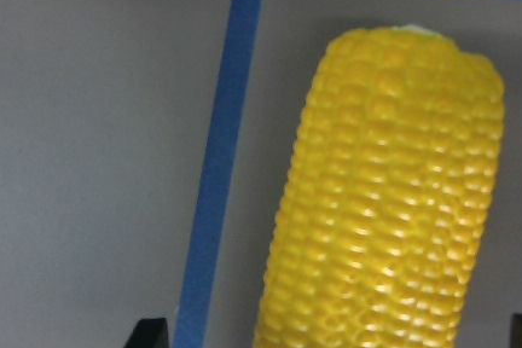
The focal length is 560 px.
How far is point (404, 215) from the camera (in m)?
0.127
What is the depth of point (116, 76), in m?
0.184
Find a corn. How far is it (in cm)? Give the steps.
Position in the image: (388, 196)
Edge pixels: (279, 209), (475, 258)
Apparent size = sqrt((475 - 279)^2 + (258 - 209)^2) = 202 px
Actual size ≈ 4.9 cm
Depth = focal length * actual size / apparent size = 560 * 4.9 / 202 = 13.6 cm
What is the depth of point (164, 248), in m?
0.179
